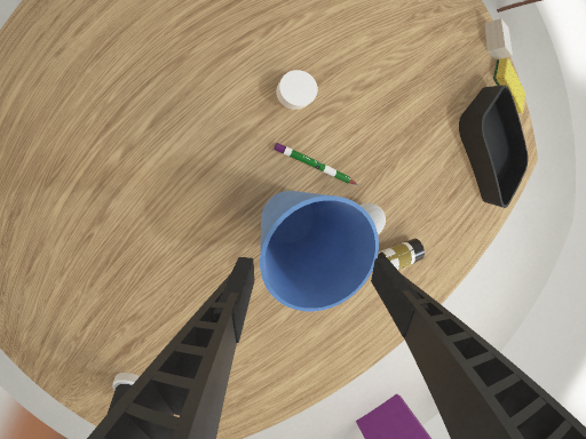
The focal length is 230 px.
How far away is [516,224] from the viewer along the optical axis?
1.44 meters

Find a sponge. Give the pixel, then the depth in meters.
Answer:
(511, 80), 0.263 meters

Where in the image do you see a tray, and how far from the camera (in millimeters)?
(499, 143), 321 millimeters

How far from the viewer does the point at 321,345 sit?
329 mm

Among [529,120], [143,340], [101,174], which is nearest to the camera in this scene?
[101,174]

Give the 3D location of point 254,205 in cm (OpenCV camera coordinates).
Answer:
(-4.1, -1.5, 24.8)

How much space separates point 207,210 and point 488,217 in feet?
1.65

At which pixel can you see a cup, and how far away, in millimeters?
(315,249), 238 millimeters

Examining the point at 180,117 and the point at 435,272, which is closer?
the point at 180,117

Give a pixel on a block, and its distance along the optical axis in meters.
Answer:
[491, 46], 0.252 meters

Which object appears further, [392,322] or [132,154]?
[392,322]

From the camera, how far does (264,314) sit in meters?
0.29

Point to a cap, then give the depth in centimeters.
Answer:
(297,89), 20.7 centimeters

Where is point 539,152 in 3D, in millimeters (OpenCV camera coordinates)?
(2497, -678, 1353)

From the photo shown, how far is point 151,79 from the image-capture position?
0.18m

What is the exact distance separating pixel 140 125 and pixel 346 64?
0.24m

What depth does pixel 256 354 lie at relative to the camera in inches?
12.04

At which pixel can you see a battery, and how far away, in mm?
(404, 253), 281 mm

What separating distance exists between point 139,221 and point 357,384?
5.847 feet

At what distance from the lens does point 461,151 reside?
30.1 centimetres

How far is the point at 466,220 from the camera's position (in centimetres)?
34.1

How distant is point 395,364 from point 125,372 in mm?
1762

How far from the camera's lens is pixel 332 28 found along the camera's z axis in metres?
0.21
